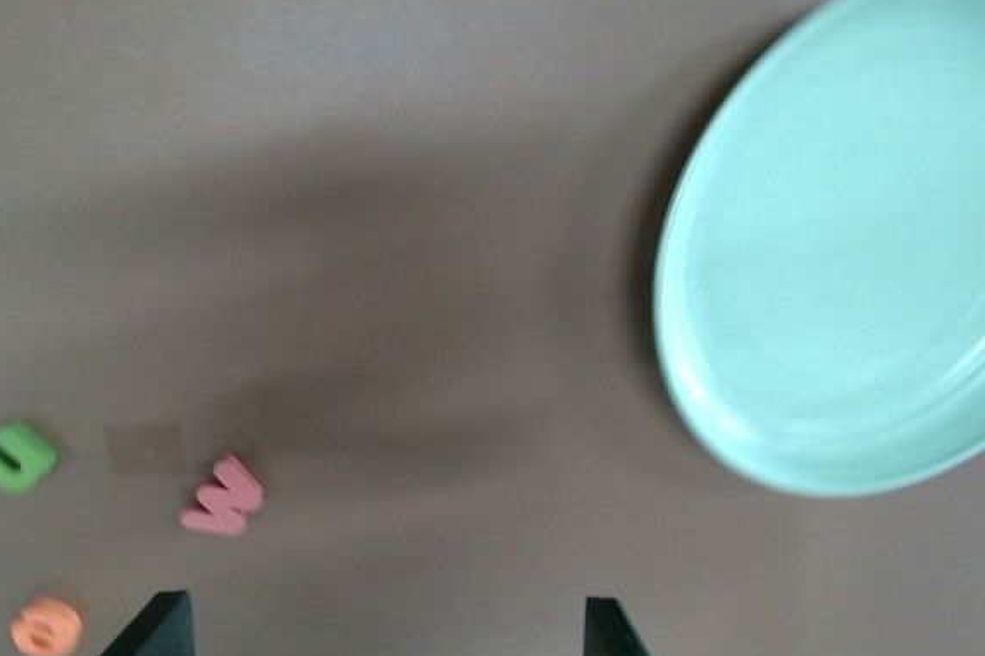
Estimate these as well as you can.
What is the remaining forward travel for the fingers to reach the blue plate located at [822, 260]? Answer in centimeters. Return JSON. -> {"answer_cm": 10.9}
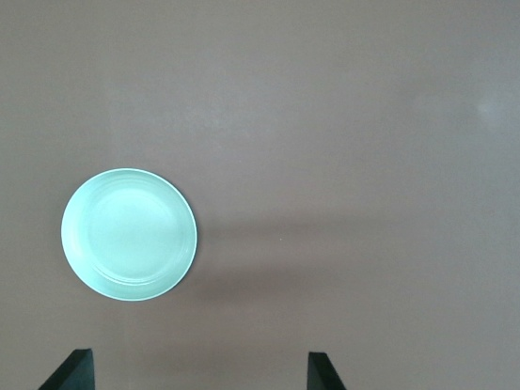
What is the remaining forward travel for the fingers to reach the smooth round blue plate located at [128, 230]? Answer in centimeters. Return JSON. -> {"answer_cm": 39.4}
